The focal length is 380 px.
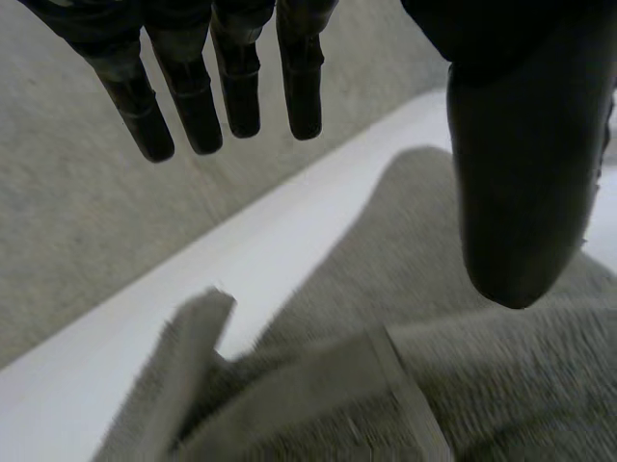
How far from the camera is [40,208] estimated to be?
1.756 feet

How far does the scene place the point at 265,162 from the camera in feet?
2.463

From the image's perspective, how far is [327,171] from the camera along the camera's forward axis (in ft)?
2.346

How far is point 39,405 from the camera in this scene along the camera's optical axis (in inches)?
15.60

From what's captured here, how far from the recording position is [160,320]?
1.490 feet

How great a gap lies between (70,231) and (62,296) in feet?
0.323

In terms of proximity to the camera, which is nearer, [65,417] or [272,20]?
[65,417]

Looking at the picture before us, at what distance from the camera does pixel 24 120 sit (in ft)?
1.699

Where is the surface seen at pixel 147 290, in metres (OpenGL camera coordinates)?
(-0.240, -0.083, -0.560)

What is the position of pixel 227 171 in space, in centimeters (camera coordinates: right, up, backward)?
(-15.3, 11.6, -70.4)

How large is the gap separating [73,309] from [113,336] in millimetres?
149

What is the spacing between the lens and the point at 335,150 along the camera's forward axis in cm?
85.0

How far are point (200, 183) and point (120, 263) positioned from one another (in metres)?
0.188

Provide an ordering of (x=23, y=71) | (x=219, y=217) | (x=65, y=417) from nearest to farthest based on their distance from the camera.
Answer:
(x=65, y=417) → (x=23, y=71) → (x=219, y=217)

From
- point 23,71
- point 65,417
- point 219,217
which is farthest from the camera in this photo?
point 219,217

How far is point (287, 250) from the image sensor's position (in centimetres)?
47.4

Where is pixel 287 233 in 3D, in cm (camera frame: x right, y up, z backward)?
(-3.0, 0.1, -51.9)

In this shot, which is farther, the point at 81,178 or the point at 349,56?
the point at 349,56

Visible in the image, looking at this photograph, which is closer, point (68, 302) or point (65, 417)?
point (65, 417)

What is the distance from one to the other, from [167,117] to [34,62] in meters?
0.187

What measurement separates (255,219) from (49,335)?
1.148 ft

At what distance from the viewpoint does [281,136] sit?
30.24 inches

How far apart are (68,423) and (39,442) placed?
0.027m
